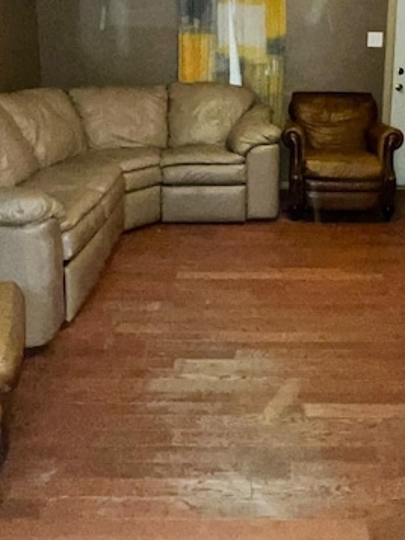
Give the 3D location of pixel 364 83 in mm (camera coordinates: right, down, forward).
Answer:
(1406, -1607, 4844)

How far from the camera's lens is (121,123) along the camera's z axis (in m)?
4.57

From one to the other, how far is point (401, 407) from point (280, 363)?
21.0 inches

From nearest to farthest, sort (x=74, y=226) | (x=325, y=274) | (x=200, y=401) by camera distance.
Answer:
(x=200, y=401), (x=74, y=226), (x=325, y=274)

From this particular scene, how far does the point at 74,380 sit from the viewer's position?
8.52ft

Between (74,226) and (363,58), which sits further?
(363,58)

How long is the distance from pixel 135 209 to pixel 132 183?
7.1 inches

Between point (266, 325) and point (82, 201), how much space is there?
112 cm

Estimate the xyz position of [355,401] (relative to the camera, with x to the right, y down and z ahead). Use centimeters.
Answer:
(60, 48, 239)

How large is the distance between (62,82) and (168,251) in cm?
221

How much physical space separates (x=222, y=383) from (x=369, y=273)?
1.37 meters

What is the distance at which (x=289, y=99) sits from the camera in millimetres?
4919

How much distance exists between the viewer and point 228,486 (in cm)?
204

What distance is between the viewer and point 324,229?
4202 millimetres

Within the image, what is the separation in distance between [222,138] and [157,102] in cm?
61

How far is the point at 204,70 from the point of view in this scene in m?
4.86

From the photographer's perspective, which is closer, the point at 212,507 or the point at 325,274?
the point at 212,507

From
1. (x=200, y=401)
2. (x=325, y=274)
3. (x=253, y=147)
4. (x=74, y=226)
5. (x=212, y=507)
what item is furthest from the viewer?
(x=253, y=147)

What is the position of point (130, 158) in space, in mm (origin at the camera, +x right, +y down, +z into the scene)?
(-486, -792, 4118)

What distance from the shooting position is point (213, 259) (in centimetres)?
372

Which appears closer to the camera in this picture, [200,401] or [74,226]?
[200,401]

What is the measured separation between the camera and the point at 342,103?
4686mm

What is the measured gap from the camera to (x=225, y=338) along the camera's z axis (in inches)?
112
